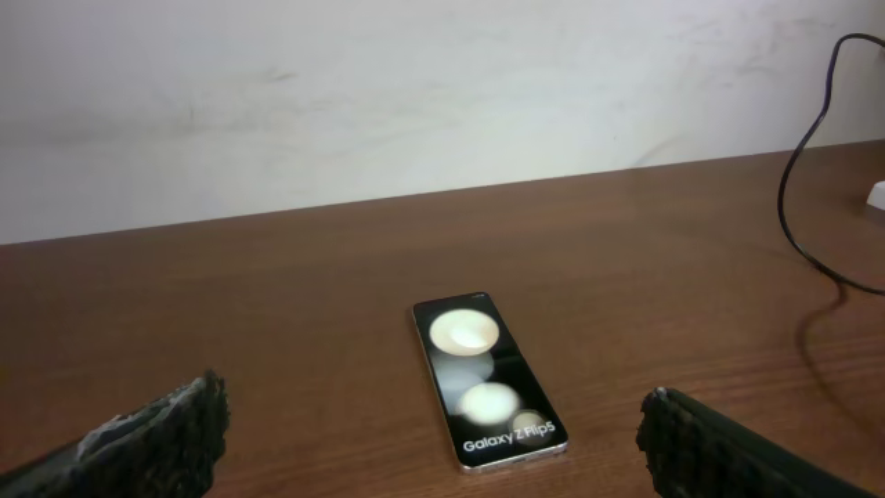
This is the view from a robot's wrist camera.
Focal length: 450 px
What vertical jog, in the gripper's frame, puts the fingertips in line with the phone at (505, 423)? 15.5 cm down.
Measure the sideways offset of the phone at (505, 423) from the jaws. 4.1 cm right.
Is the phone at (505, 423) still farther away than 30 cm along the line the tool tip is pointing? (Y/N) N.
